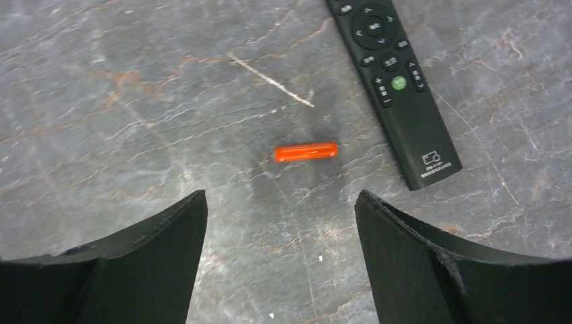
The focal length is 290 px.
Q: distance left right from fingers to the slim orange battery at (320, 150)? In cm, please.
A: right: 2.6
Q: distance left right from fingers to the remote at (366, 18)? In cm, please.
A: right: 5.5
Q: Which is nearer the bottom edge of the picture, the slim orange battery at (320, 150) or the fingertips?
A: The fingertips
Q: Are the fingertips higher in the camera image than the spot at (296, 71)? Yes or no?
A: No
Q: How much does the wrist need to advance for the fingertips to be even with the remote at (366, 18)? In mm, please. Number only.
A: 110
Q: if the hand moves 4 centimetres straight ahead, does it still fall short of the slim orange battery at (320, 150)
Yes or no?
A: Yes
